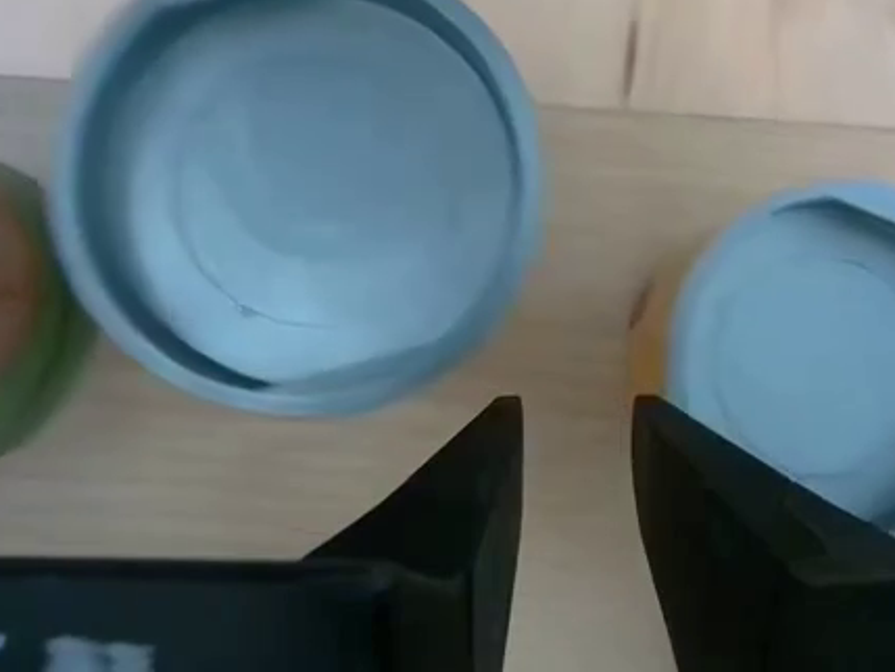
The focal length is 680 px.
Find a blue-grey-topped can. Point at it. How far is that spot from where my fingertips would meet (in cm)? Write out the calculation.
Where the fingertips would meet: pixel (573, 422), depth ≈ 11.0 cm
Blue-grey-topped can: pixel (299, 184), depth ≈ 9.5 cm
Ahead = object depth - fingertip depth = 9.5 - 11.0 = -1.5 cm
Right of the fingertips ≈ -4.0 cm
Down from the fingertips ≈ -3.6 cm
Total distance = √(ahead² + right² + down²) = √((-1.5)² + (-4.0)² + (-3.6)²) = 5.6 cm
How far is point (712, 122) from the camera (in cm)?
15.3
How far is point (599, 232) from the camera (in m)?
0.15
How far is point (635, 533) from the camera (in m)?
0.14
